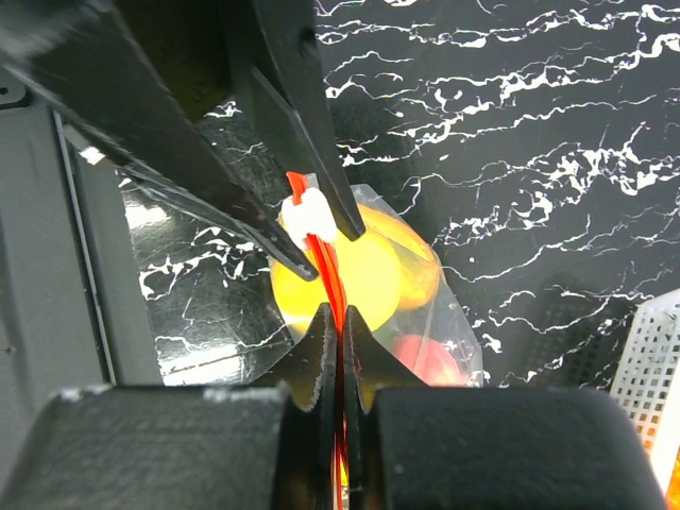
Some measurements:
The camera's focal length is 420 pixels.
Could you estimate how far the white slider at pixel (x=305, y=218) is from the fingertips of the gripper? I need it in millimeters. Answer: ~37 millimeters
